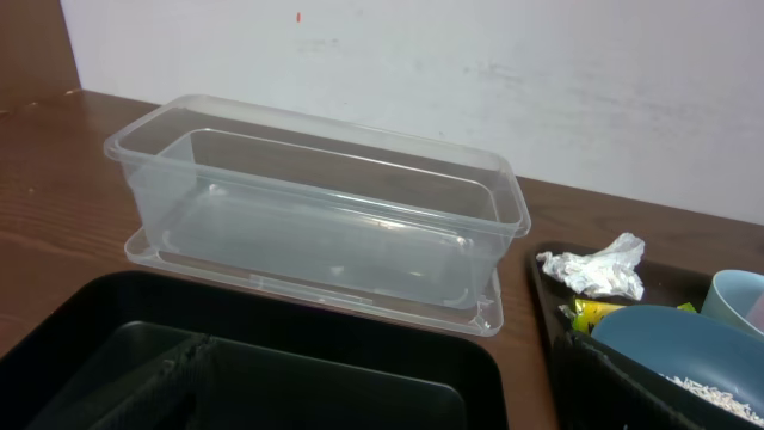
**Question:** Alignment to the black tray at (322, 369), two components please: lateral and vertical. I need it in inches.
**Answer:** left: 1.7 inches / down: 5.6 inches

**Question:** You're looking through the wrist camera. How would you move to aim straight at the rice, in inches?
**Answer:** right: 10.4 inches / down: 7.2 inches

**Question:** How much reach is still needed along the approach axis to get level with the rice, in inches?
**Answer:** about 4.8 inches

**Question:** How far is the fingertip position from the dark blue bowl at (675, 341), in inches?
**Answer:** about 12.8 inches

**Question:** How far forward is the black tray at (322, 369), measured from the fingertips along where the gripper points, in inches?
**Answer:** about 4.9 inches

